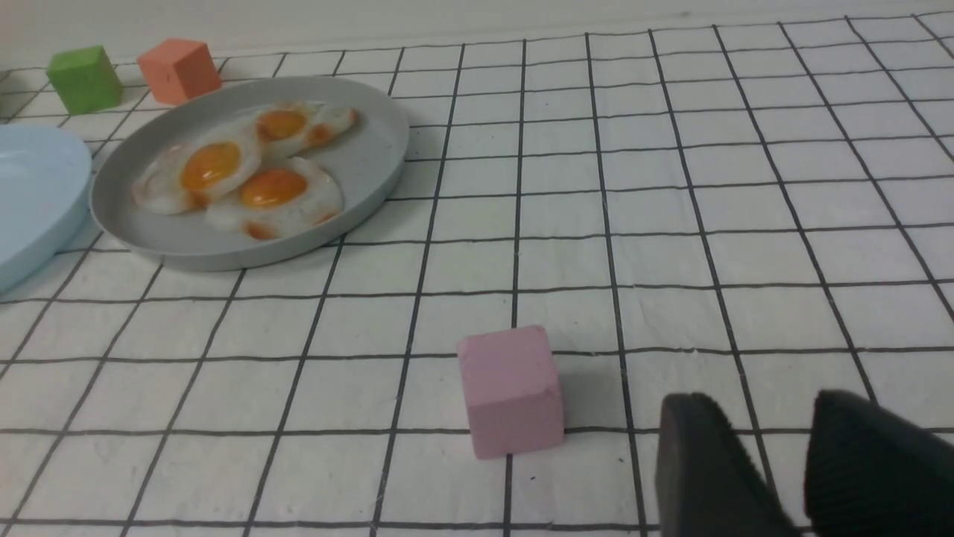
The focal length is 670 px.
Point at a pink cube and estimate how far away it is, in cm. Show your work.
Location: (508, 368)
Edges: (501, 331), (522, 451)
Apparent span = √((522 - 501)² + (451 - 331)²) = 122 px
Physical span ≈ 4.6 cm
Depth = focal length · physical span / apparent span = 670 · 4.6 / 122 = 25.3 cm
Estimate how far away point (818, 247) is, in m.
0.330
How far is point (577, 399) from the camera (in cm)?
27.8
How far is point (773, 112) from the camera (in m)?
0.420
